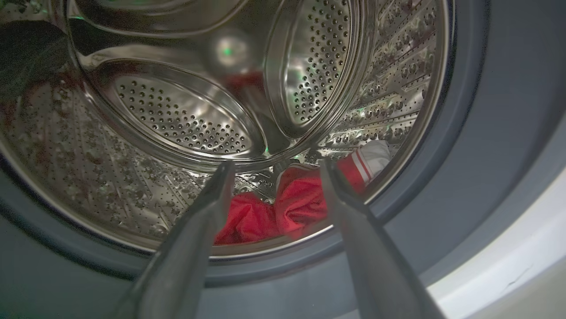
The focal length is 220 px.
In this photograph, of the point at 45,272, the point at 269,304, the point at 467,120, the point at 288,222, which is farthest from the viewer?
the point at 288,222

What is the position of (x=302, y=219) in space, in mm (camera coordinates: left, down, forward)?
(-28, 87, 291)

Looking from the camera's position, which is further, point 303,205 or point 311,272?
point 303,205

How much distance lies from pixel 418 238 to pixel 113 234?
261 mm

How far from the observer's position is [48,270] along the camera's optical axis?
124 millimetres

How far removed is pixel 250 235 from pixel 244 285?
0.247 ft

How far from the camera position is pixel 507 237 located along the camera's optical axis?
153mm

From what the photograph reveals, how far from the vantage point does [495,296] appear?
0.191 metres

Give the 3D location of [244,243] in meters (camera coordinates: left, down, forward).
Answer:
(0.045, 0.110, 0.266)

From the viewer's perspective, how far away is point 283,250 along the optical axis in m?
0.253

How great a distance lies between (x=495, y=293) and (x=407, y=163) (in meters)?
0.145

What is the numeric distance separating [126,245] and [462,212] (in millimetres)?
275

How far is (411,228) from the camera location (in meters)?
0.192

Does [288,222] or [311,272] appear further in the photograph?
[288,222]

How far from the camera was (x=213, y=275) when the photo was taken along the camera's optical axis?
217 mm

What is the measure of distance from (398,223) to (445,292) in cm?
8.3

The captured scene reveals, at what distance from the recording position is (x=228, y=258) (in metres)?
0.240

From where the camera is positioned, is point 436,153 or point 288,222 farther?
point 288,222

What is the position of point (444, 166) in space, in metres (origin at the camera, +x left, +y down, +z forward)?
(-0.135, 0.010, 0.177)

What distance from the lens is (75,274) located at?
0.456ft

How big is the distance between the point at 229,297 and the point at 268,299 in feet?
0.119

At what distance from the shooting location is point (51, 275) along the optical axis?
0.405 ft

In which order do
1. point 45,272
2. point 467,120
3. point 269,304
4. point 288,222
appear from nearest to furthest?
point 45,272, point 467,120, point 269,304, point 288,222
